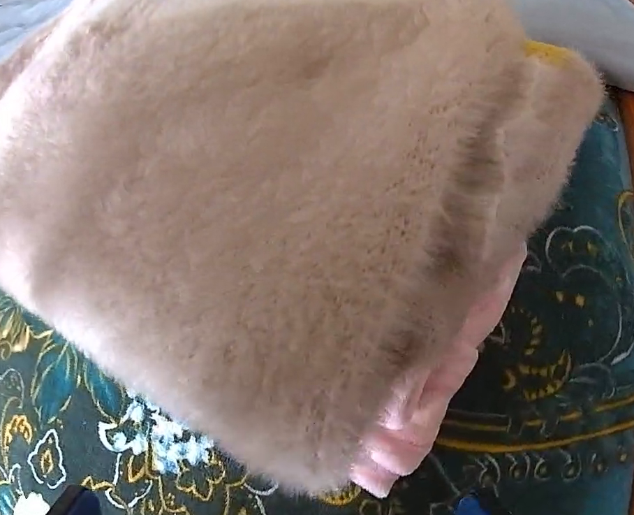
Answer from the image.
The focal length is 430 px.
pixel 614,331 camera distance - 0.270 meters
pixel 3,354 depth from viewpoint - 0.374 meters
pixel 158,506 depth estimate - 0.265 meters
pixel 605,507 range from camera - 0.210 meters
